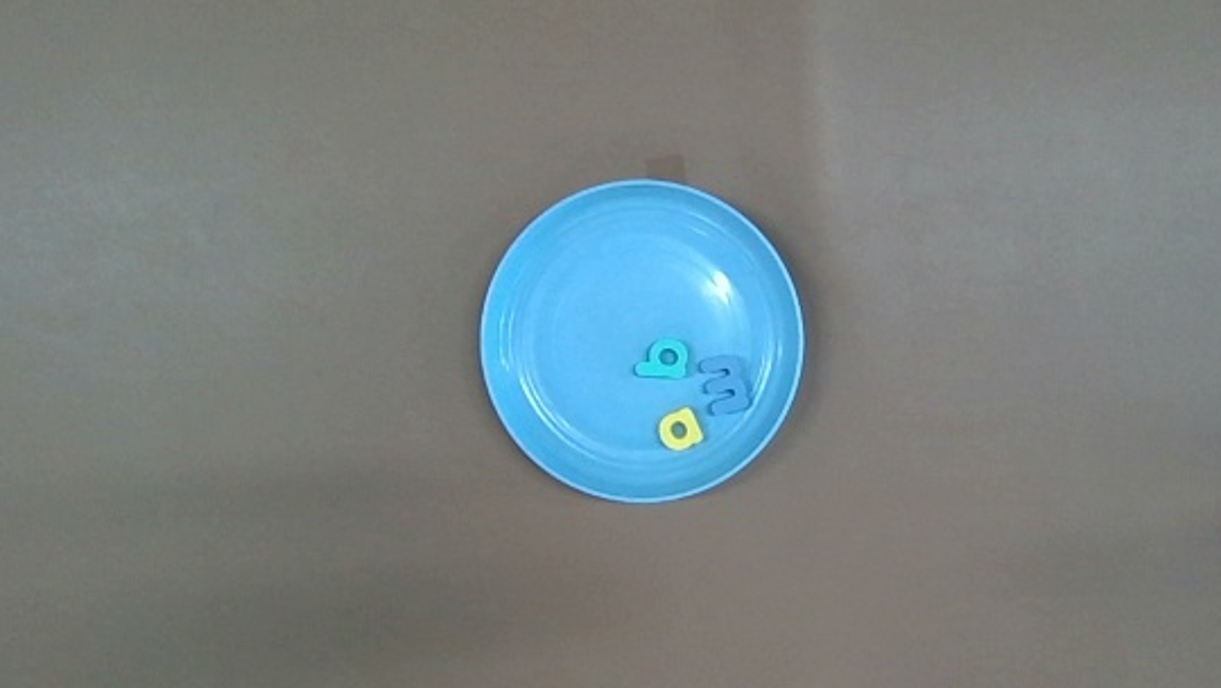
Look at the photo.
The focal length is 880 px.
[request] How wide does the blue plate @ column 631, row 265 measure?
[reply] Around 19.8 centimetres across.
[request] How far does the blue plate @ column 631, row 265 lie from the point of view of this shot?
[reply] 55.3 centimetres or so.
